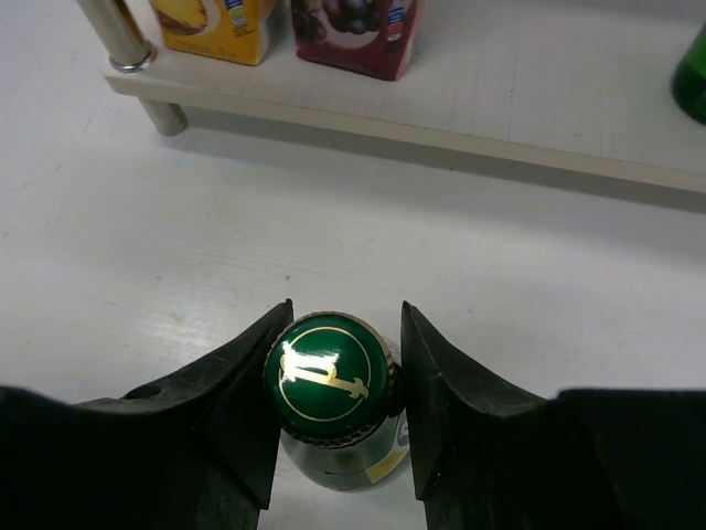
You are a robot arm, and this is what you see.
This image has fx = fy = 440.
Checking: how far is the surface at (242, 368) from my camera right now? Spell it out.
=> Nine centimetres.
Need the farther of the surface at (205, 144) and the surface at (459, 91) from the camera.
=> The surface at (205, 144).
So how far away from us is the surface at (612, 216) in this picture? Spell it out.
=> Thirty-one centimetres.
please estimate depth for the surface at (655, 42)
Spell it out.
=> Twenty-nine centimetres.
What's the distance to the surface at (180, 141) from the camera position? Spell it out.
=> Thirty-three centimetres.
